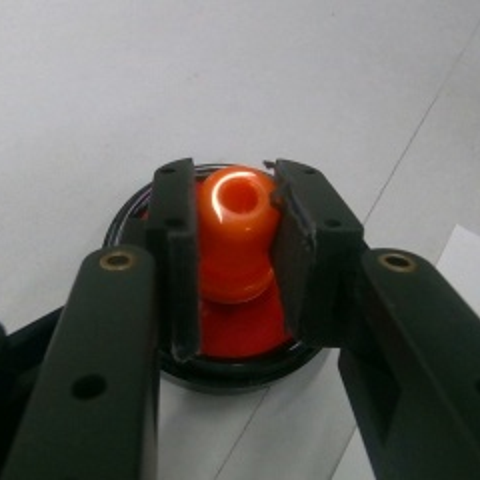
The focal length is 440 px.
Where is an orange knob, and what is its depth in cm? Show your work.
Location: (237, 215)
Opposite edges: (239, 167), (239, 301)
Size in pixels = 301 - 167 = 134 px
Physical size ≈ 3.2 cm
Depth = focal length × physical size / size in pixels = 440 × 3.2 / 134 = 10.5 cm
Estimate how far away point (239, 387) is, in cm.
10.5
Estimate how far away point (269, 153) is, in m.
0.16
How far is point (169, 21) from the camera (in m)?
0.20
